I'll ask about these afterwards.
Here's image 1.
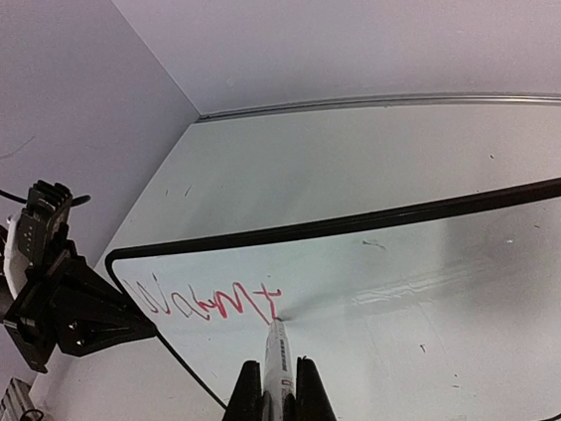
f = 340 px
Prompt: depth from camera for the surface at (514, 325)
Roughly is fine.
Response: The camera is 129 millimetres from the surface at (514, 325).

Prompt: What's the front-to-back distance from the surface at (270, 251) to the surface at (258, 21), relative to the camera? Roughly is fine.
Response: Estimated 356 millimetres.

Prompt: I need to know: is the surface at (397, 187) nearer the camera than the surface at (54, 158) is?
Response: Yes.

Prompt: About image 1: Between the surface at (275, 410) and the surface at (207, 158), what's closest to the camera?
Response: That's the surface at (275, 410).

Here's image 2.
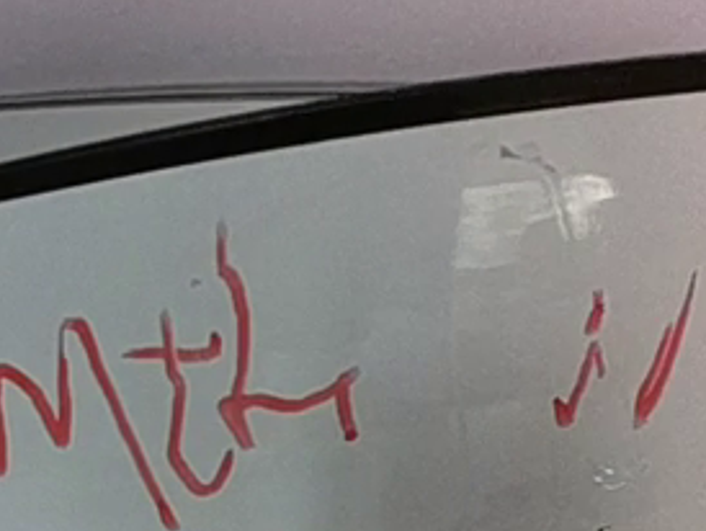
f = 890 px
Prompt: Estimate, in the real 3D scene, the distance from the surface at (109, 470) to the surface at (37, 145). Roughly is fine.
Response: About 443 millimetres, straight-line.

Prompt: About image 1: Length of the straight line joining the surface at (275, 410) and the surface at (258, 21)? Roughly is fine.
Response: Around 564 millimetres.

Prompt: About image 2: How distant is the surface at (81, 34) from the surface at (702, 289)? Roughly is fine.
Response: 549 millimetres

